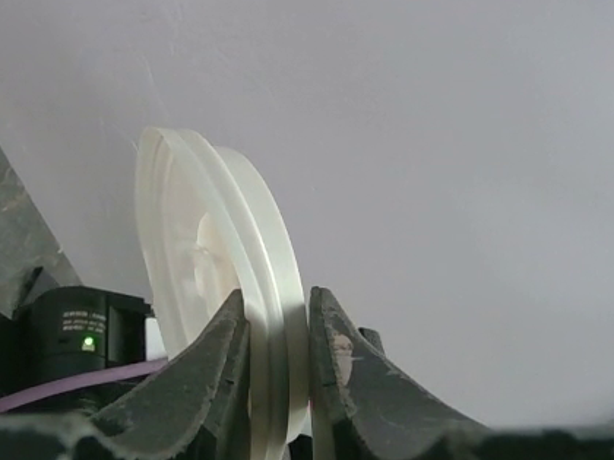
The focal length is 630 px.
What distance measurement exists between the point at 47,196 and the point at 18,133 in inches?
4.03

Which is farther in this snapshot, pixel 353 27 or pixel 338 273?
pixel 338 273

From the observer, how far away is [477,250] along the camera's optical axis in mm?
860

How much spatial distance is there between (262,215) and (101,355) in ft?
0.905

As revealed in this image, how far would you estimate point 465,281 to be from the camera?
2.862 ft

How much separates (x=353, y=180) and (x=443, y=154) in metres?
0.125

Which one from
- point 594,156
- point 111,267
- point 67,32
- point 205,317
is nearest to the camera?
point 205,317

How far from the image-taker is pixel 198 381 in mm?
88

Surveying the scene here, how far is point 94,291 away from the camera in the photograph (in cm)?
39.7

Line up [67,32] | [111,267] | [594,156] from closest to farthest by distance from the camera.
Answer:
[594,156] < [67,32] < [111,267]

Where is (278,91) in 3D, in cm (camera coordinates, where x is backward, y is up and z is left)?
(-85.0, 18.8, 3.9)

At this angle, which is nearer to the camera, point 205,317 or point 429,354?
point 205,317

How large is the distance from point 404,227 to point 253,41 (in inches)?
12.71

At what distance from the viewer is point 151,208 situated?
17.8 centimetres

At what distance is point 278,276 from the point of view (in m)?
0.126

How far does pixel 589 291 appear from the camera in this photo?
2.785 feet

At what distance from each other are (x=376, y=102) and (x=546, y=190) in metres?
0.247

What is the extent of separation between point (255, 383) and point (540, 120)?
2.518 feet

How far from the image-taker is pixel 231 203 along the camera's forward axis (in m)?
0.131

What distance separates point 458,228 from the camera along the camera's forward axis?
85.6 cm

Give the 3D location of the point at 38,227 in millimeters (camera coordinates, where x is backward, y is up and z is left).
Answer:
(-892, 4, 385)

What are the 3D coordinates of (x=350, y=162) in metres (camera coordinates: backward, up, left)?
(-0.858, 0.091, -0.058)

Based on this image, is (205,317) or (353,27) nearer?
(205,317)
